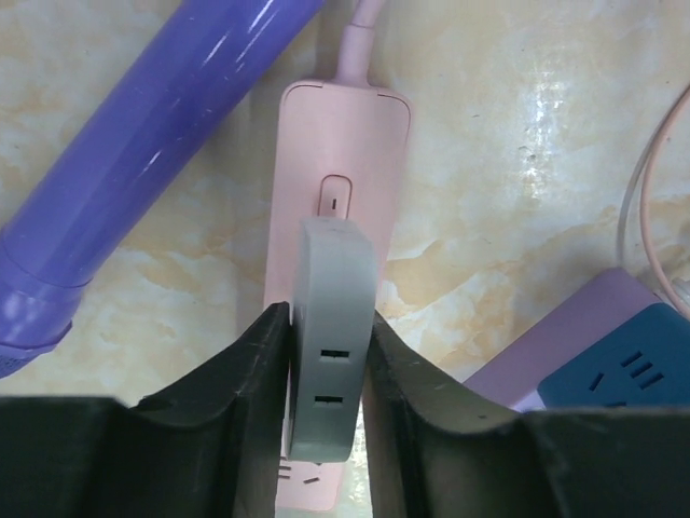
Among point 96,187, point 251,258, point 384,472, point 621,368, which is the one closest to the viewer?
point 384,472

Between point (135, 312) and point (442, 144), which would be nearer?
point (442, 144)

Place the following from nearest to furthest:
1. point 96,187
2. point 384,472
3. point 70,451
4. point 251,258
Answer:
1. point 70,451
2. point 384,472
3. point 96,187
4. point 251,258

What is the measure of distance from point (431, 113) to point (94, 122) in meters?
0.119

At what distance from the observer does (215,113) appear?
0.491 ft

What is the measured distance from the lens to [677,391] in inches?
5.95

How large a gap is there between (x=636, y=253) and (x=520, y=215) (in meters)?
0.056

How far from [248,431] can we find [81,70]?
0.517 ft

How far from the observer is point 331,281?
0.365 ft

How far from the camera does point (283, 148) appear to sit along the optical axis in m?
0.154

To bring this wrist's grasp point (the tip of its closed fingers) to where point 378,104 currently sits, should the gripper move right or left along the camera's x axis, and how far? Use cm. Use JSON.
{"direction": "right", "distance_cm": 1.8}

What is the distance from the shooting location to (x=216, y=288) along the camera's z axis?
0.683 feet

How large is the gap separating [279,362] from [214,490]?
6.1 centimetres

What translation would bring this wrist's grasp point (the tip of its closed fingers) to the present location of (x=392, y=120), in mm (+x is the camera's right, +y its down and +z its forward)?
(23, -64, 2)

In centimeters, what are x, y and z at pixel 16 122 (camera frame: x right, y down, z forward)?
(-12.8, -5.3, 17.4)

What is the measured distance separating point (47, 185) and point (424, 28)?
5.57 inches

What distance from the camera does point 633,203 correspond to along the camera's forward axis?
0.645 ft

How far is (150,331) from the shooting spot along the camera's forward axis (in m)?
0.217

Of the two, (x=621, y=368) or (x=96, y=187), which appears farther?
(x=621, y=368)

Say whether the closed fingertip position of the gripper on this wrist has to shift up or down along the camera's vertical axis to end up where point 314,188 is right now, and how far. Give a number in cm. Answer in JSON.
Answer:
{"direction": "up", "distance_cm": 4.4}

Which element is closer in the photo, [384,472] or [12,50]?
[384,472]

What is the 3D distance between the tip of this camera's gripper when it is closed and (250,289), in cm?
7.0

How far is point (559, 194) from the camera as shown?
0.636 ft

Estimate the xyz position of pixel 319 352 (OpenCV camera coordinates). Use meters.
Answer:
(-0.007, 0.023, 0.116)

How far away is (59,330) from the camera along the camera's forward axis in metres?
0.181

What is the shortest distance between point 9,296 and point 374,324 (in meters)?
0.133

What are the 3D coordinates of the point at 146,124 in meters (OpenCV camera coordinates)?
(-0.063, -0.043, 0.144)
